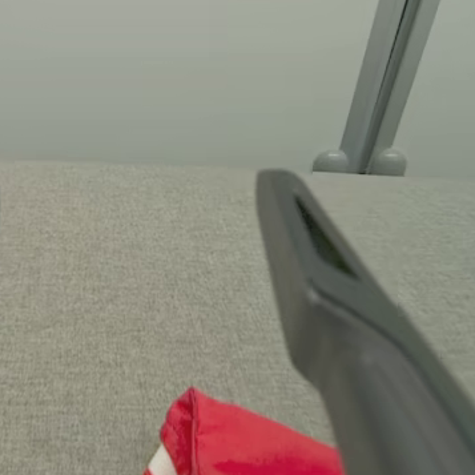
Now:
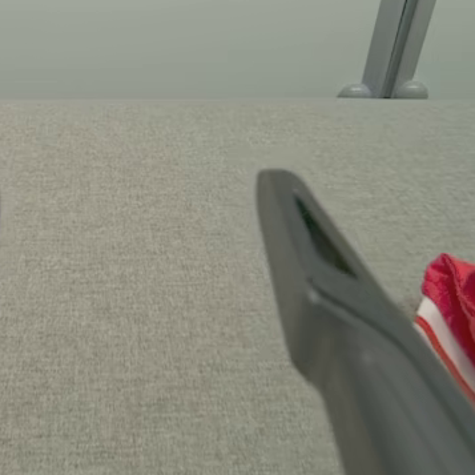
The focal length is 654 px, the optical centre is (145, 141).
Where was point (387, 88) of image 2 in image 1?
[365, 159]
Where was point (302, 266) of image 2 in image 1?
on the gripper
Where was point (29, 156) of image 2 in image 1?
out of view
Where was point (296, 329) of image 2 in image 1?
on the gripper
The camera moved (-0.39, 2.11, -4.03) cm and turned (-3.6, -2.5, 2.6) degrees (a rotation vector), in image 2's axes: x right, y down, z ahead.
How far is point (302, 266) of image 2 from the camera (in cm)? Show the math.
Same point in image 1: it moves with the camera, so can't triangulate
Depth by eye ≈ 8.6 cm
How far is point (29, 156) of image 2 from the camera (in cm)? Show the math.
Same point in image 1: out of view, so can't triangulate
Depth by eye ≈ 39.6 cm
